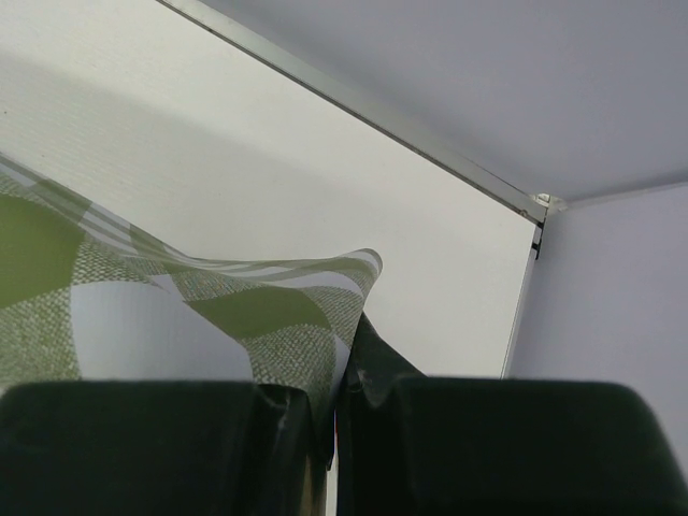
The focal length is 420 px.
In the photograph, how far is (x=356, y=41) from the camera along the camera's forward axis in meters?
0.37

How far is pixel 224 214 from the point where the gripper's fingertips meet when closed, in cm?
22.5

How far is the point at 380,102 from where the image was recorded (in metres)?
0.42

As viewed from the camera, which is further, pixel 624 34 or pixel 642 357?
pixel 642 357

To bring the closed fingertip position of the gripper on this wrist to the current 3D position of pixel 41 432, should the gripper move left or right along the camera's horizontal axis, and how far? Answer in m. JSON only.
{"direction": "left", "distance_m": 0.019}

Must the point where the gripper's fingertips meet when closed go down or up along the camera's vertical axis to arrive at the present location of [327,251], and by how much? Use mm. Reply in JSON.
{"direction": "up", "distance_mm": 24}

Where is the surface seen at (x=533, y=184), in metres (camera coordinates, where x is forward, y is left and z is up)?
(0.513, -0.239, 0.089)

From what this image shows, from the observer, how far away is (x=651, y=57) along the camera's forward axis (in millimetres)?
299

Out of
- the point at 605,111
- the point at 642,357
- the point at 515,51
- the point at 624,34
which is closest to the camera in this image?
the point at 624,34

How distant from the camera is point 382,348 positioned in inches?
3.75

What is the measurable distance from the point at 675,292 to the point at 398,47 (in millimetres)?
346

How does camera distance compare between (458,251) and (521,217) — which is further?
(521,217)

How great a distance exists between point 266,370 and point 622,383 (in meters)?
0.45

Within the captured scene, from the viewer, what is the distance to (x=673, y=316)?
0.39 metres

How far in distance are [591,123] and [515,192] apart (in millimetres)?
146

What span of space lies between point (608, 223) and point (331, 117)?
1.125 feet

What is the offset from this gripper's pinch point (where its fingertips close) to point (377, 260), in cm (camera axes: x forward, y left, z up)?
(25.6, -3.9, 1.5)

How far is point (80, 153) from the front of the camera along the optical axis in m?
0.30

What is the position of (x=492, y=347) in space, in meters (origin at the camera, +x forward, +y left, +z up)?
(0.473, -0.173, -0.102)

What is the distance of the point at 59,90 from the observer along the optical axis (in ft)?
0.98

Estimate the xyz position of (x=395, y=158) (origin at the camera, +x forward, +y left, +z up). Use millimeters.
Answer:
(427, -57, 100)

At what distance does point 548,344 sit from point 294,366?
485 millimetres

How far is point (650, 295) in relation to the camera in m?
0.41

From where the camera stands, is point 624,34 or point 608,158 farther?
point 608,158

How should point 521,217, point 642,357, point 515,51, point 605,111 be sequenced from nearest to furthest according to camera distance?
point 515,51, point 605,111, point 642,357, point 521,217

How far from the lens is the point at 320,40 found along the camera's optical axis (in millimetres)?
378

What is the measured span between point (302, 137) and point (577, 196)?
0.35m
